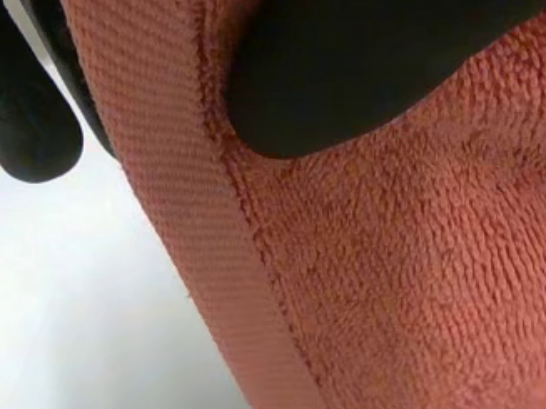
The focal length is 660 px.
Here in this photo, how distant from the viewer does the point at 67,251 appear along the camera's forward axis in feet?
1.293

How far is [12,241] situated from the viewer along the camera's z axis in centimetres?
42.4

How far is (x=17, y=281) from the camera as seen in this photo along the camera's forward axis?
0.386 m

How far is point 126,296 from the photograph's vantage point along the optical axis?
344 mm

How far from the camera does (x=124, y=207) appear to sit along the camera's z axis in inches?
16.19

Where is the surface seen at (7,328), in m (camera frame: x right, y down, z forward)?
(-0.148, 0.069, 0.356)

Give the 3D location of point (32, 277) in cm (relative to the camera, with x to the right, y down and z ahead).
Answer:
(-14.4, 4.4, 38.5)

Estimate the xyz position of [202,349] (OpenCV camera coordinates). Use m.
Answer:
(-0.032, 0.066, 0.299)

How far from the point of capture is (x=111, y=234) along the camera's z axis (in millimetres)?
392

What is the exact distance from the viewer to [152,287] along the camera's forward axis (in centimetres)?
34.3

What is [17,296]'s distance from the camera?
37.4 cm

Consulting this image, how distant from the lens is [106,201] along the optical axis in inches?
16.73

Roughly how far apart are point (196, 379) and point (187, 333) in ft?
0.094
